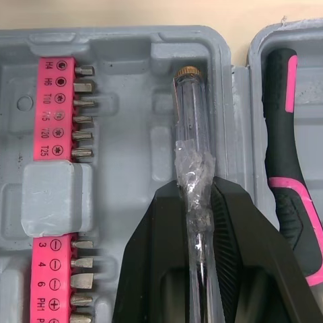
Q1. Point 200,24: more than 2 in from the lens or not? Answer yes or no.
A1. yes

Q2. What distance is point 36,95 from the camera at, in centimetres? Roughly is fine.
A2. about 13 cm

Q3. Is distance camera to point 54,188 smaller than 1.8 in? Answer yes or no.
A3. no

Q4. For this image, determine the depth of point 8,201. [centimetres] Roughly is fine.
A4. about 12 cm

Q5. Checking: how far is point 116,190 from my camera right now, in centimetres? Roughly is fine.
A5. about 12 cm

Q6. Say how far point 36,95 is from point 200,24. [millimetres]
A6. about 89 mm

